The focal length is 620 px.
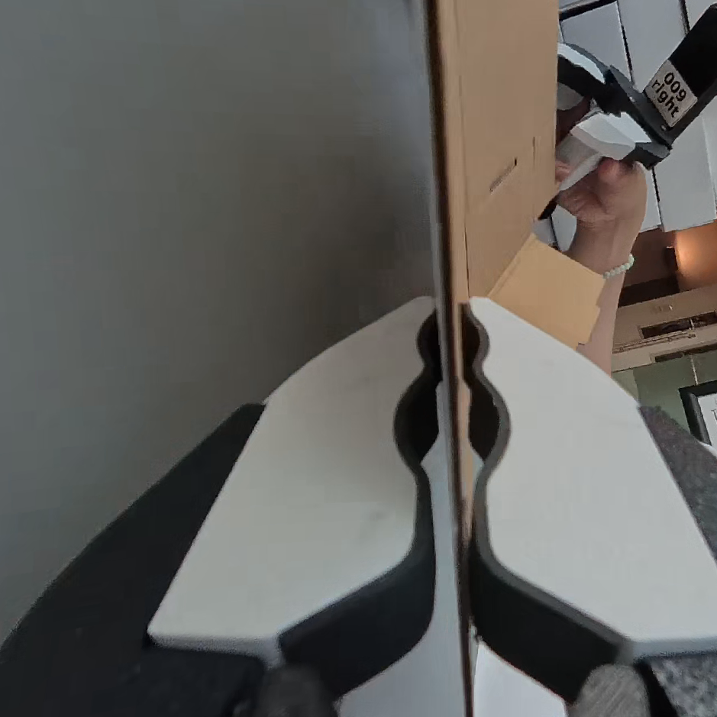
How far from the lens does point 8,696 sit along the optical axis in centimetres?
6.5

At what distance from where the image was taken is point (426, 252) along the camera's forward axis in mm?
340

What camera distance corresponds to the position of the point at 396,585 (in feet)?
0.226

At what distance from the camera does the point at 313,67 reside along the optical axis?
0.248 meters

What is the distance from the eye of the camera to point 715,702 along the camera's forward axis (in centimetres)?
5.3

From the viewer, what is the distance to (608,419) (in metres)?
0.086

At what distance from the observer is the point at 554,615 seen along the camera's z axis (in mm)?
63

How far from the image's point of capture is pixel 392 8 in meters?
0.404

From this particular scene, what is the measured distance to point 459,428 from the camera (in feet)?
0.376
